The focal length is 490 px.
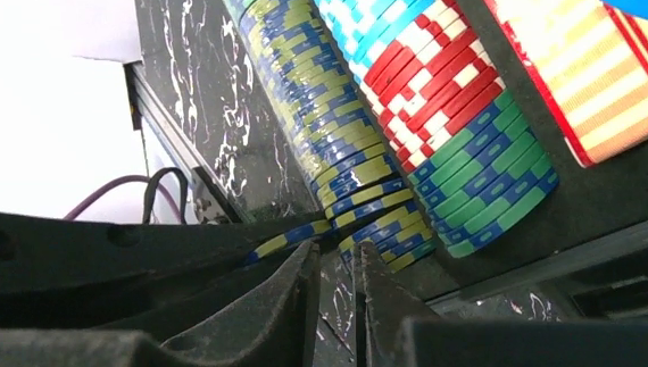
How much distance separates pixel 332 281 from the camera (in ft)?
1.077

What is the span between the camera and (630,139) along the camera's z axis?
83 mm

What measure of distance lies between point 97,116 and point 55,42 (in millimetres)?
108

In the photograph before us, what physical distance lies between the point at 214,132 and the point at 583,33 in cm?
39.4

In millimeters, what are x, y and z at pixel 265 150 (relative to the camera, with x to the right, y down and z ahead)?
(-42, -24, 364)

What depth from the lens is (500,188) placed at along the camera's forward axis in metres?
0.108

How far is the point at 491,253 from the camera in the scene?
12.9 cm

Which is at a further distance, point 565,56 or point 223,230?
point 223,230

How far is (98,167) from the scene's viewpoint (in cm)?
70.4

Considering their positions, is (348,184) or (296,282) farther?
(348,184)

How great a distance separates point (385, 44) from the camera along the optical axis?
4.79 inches

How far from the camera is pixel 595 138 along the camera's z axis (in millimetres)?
88

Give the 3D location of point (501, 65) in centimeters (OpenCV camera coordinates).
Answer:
(4.1, -2.7, 11.1)

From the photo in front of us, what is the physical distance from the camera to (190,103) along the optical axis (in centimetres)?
48.9

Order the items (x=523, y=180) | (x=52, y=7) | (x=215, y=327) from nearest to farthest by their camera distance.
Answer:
(x=215, y=327), (x=523, y=180), (x=52, y=7)

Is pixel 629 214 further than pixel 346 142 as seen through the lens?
No

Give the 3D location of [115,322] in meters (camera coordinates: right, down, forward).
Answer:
(-0.053, 0.036, 0.129)

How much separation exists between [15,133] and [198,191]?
266 mm

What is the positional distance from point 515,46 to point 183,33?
1.320 feet

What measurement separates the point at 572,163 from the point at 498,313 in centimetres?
11.9

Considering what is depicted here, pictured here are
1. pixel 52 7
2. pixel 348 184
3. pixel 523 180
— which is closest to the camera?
pixel 523 180

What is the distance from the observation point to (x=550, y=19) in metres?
0.089

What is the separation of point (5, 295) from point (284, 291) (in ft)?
0.196
